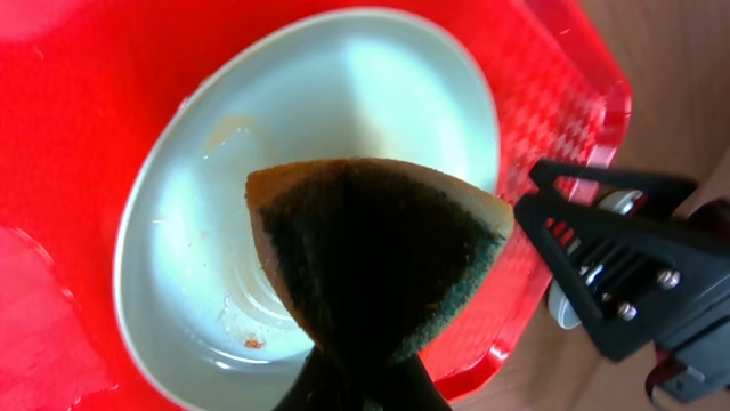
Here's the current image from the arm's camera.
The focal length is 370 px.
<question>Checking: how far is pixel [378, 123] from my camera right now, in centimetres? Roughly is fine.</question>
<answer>17</answer>
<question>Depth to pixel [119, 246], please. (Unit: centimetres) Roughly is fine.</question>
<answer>12</answer>
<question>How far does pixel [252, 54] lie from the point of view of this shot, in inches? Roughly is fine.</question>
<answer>5</answer>
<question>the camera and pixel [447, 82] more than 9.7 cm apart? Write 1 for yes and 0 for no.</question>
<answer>1</answer>
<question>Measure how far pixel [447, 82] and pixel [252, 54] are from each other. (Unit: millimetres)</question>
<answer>101</answer>
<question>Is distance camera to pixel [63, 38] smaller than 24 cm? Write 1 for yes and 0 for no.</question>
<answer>1</answer>
